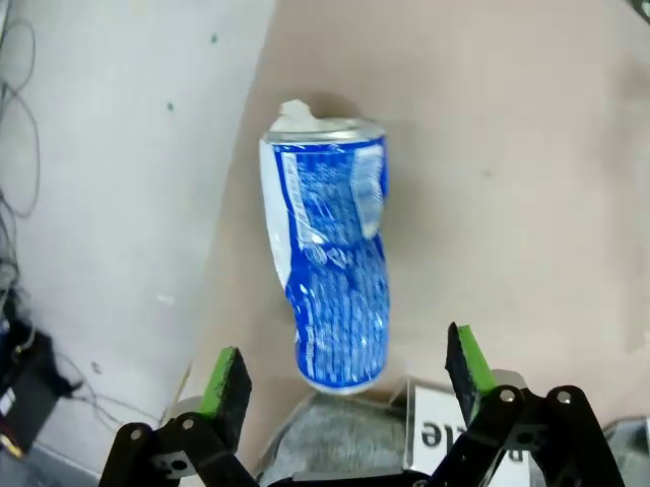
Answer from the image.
The range from the camera to the spot at pixel (410, 25) is 155 millimeters.
Along the viewing axis, the spot at pixel (452, 397) lies beyond the spot at pixel (397, 90) by 79 millimeters.
A string stretched from the spot at pixel (410, 25) to the dented blue can at (330, 268) would measure 125 millimeters.
Along the camera's viewing axis, the dented blue can at (330, 268) is 152 millimeters out.
